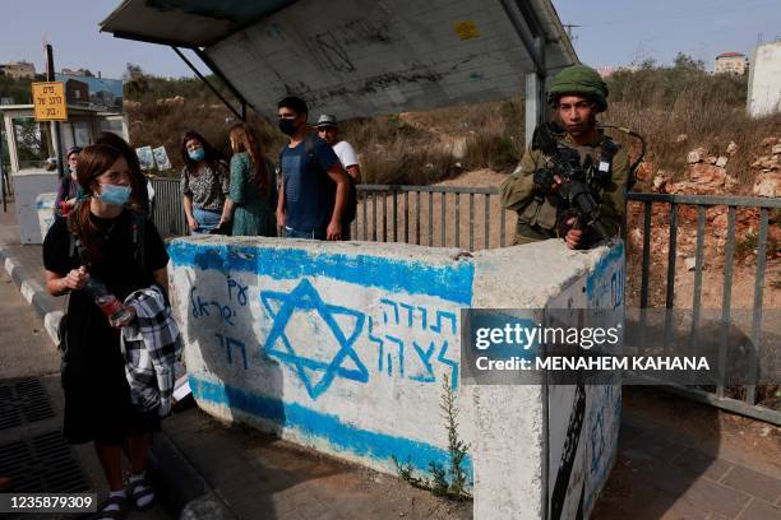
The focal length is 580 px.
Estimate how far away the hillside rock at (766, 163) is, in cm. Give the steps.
Edge pixels: (751, 165), (780, 162)
Real span ≈ 33.5 cm
Apparent span = √((780 − 751)² + (165 − 162)²) = 29 px
Distance from the camera = focal length × real span ÷ apparent span = 580 × 33.5 ÷ 29 = 670.0 cm
